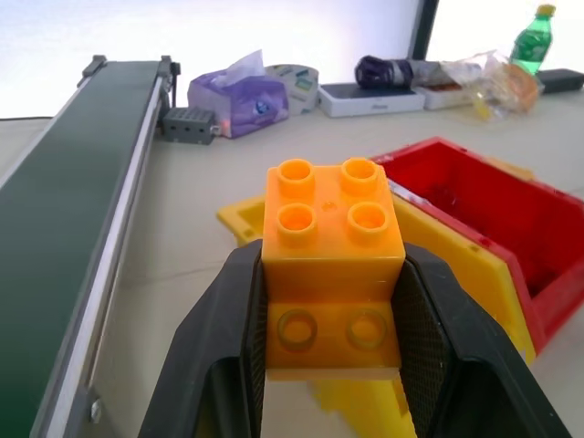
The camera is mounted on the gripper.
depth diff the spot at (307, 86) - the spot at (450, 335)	504 millimetres
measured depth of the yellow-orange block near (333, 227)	85 millimetres
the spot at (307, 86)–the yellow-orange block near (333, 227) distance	526 millimetres
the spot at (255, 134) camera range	518 millimetres
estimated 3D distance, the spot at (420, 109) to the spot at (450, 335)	636 millimetres
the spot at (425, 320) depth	67 millimetres
